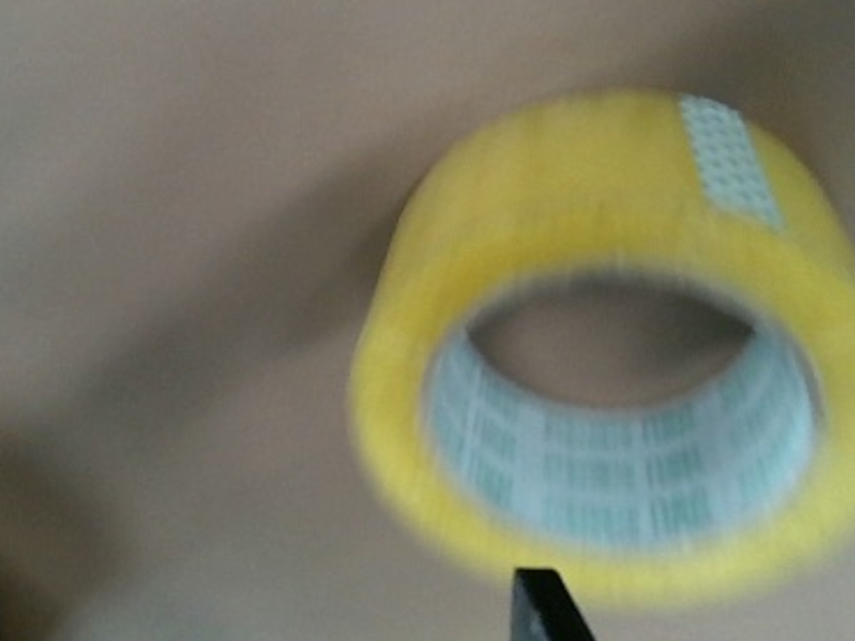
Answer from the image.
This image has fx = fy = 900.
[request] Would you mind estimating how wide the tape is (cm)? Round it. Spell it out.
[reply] eleven centimetres
